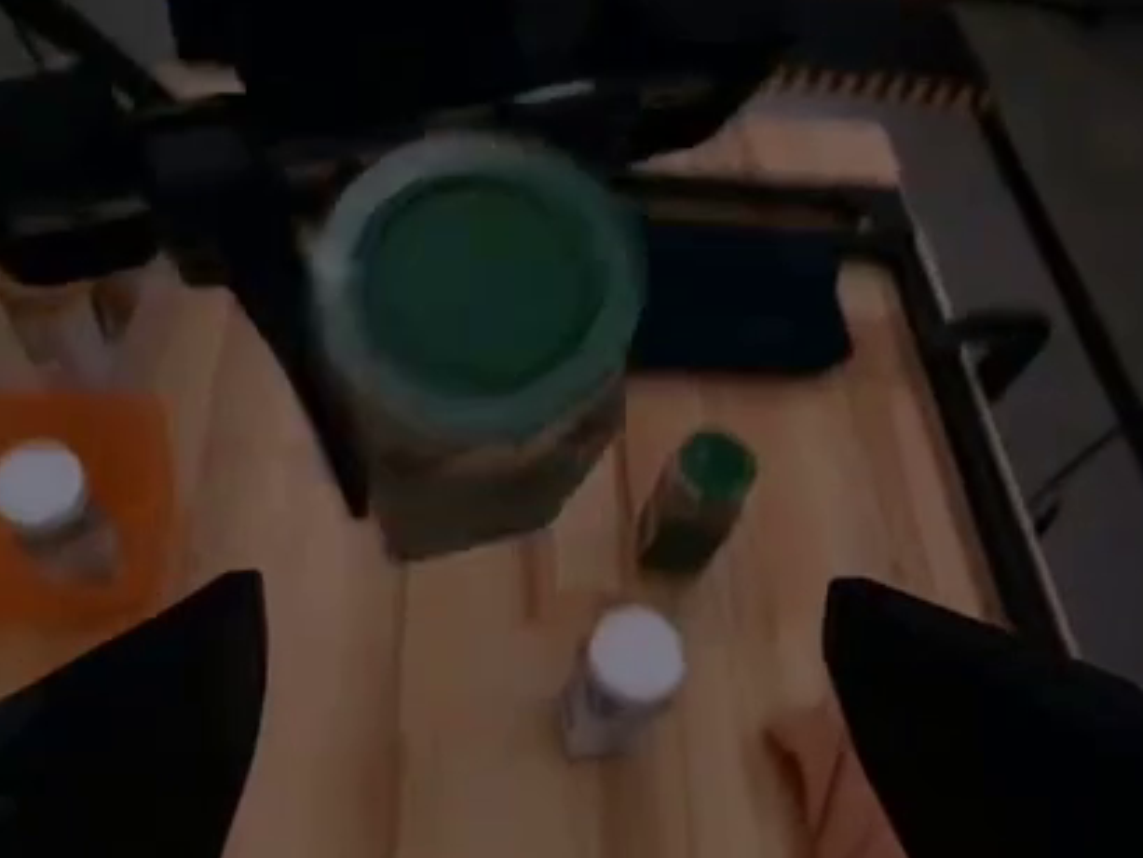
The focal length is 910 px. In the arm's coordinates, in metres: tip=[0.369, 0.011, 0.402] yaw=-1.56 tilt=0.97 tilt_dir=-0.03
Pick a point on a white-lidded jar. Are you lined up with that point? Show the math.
White-lidded jar: at (630, 672)
Going straight down, the gripper lands: below the picture
Gap right in the picture ~ 0.080 m
Gap up in the picture ~ 0.117 m
Picture right, in the arm's axes = (cos(yaw), sin(yaw)) = (cos(-1.56), sin(-1.56)) = (0.011, -1.000)
Picture up, in the arm's axes = (-sin(yaw), cos(yaw)) = (1.000, 0.011)
Move = gap right * picture right + gap up * picture up = 0.080 * (0.011, -1.000) + 0.117 * (1.000, 0.011) = (0.118, -0.079) m
New position = tip + move = (0.369, 0.011) + (0.118, -0.079) = (0.487, -0.068) m
Distance to move = sqrt(0.118**2 + (-0.079)**2) = 0.142 m
Lined up (within 0.02 m)? 0.142 >= 0.02, so no
